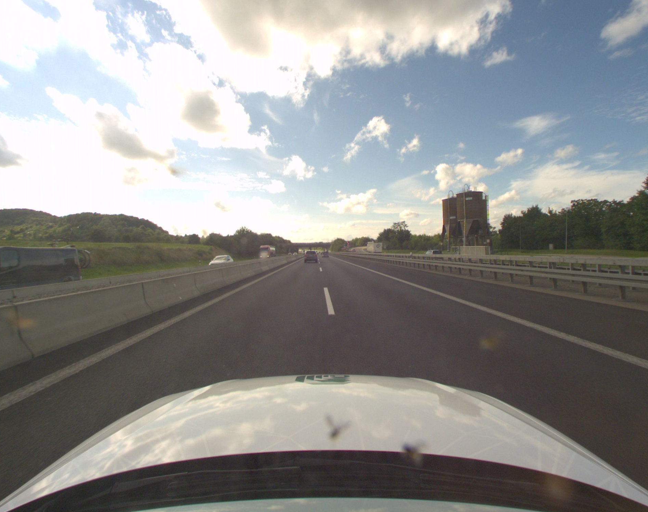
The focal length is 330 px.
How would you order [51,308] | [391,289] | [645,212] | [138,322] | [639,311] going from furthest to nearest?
1. [645,212]
2. [391,289]
3. [639,311]
4. [138,322]
5. [51,308]

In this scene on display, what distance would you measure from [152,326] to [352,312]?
4.45 m

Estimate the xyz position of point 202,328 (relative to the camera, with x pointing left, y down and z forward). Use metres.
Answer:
(2.44, 1.43, 6.62)

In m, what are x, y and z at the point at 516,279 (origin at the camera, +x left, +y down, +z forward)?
(-9.22, 1.11, 16.12)

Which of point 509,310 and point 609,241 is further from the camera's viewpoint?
point 609,241

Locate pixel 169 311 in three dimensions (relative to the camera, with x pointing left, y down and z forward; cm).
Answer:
(470, 166, 994)

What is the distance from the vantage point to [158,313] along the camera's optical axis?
826 cm

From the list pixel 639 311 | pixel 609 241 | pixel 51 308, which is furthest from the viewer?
pixel 609 241

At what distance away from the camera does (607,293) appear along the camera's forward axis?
1099 cm

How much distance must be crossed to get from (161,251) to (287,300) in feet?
157

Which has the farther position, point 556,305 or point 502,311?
point 556,305

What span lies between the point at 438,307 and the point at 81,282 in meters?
10.2

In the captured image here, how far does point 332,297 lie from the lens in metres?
10.9

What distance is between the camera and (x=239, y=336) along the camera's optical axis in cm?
601

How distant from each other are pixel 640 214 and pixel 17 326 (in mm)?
69251

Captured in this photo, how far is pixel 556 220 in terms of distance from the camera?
2890 inches

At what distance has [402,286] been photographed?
14.0m

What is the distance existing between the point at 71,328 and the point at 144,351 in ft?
5.44

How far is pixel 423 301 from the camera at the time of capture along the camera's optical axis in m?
9.71

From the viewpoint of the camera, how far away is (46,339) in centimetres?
517

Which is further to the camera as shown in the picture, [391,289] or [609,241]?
[609,241]

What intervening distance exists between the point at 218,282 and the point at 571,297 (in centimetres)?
1269

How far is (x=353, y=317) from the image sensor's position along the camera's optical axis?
25.1ft
